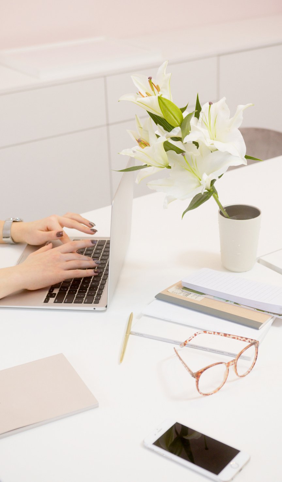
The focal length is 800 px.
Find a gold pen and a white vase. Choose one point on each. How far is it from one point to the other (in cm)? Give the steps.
Gold pen: at (126, 337), depth ≈ 132.9 cm
White vase: at (239, 236), depth ≈ 147.4 cm
Difference in the image plane ≈ 26.4 cm
Depth difference = 147.4 - 132.9 = 14.5 cm
Straight-line distance = sqrt(difference in the image plane^2 + depth difference^2) = sqrt(26.4^2 + 14.5^2) = 30.1 cm
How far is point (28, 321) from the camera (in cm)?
139.3
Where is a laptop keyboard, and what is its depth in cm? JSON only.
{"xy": [84, 284], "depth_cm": 149.1}
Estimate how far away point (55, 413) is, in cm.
117.6
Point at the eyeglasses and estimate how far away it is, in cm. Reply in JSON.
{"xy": [221, 368], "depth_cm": 126.1}
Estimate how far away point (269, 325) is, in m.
1.343
